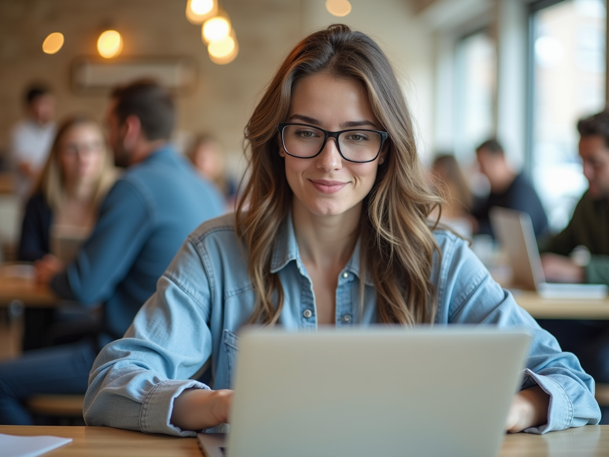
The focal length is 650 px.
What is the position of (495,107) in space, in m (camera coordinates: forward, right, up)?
(5.91, 1.74, 1.11)

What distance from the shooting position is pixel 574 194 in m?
5.26

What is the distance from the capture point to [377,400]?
732 mm

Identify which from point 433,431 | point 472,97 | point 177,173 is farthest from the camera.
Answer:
point 472,97

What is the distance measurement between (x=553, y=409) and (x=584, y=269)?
1.71 m

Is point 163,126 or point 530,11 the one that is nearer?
point 163,126

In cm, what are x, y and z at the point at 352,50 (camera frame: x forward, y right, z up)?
(128, 10, 35)

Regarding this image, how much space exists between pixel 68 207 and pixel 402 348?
116 inches

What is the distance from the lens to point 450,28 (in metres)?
7.44

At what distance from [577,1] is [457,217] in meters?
1.88

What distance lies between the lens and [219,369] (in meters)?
1.29

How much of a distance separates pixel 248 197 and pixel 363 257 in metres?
0.32

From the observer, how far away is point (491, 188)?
4.89m

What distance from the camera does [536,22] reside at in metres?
5.65

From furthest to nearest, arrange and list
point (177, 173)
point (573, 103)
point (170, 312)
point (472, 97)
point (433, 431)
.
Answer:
1. point (472, 97)
2. point (573, 103)
3. point (177, 173)
4. point (170, 312)
5. point (433, 431)

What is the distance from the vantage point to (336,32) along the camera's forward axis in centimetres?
134

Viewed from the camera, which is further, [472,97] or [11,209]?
[472,97]

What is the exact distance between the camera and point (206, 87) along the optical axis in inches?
309

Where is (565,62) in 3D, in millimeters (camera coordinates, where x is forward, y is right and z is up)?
(5270, 2131, 1355)

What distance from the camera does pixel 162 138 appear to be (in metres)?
2.50

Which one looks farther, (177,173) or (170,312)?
(177,173)

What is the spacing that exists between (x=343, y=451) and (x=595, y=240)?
8.14 ft

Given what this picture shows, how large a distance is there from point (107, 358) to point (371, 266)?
56cm
